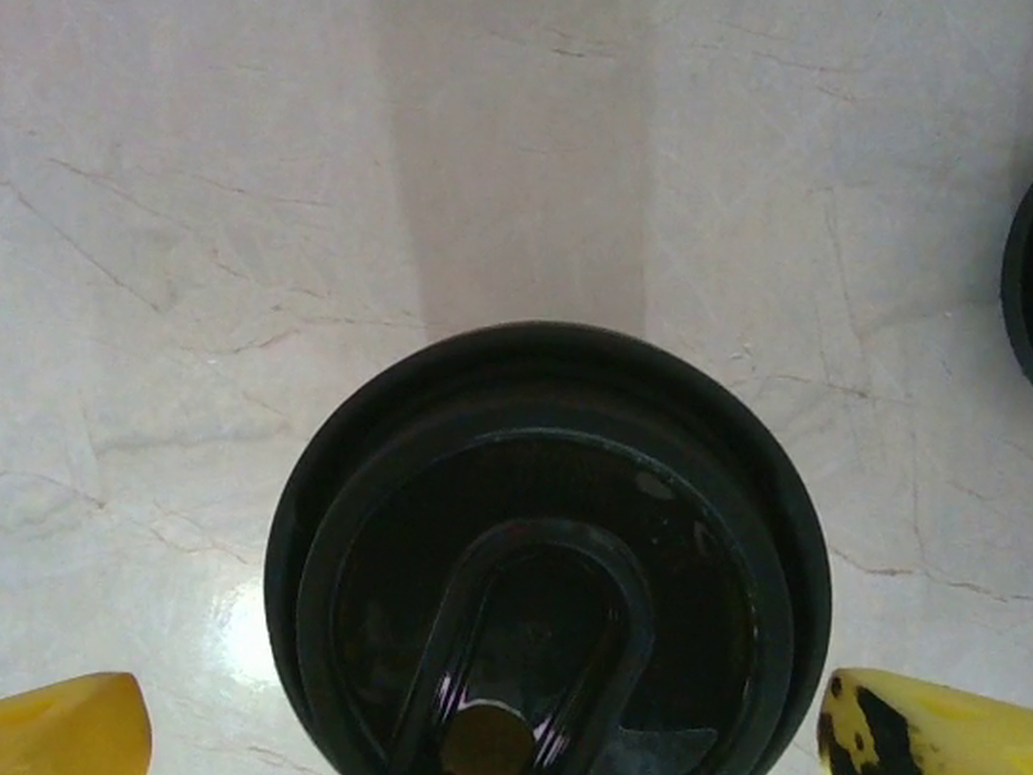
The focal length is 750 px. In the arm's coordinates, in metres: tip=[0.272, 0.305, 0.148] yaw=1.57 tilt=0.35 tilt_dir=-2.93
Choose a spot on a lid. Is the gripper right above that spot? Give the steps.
Lid: at (547, 589)
Going straight down, the gripper lands at: (490, 648)
Error right in the picture ≈ 0.008 m
Error up in the picture ≈ 0.010 m
Picture right, in the arm's axes = (cos(yaw), sin(yaw)) = (cos(1.57), sin(1.57)) = (0.001, 1.000)
Picture up, in the arm's axes = (-sin(yaw), cos(yaw)) = (-1.000, 0.001)
Move = error right × picture right + error up × picture up = 0.008 × (0.001, 1.000) + 0.010 × (-1.000, 0.001) = (-0.010, 0.008) m
New position = tip + move = (0.272, 0.305) + (-0.010, 0.008) = (0.262, 0.313) m
Distance to move = √((-0.010)² + 0.008²) = 0.013 m
Lined up (within 0.02 m)? 0.013 < 0.02, so yes
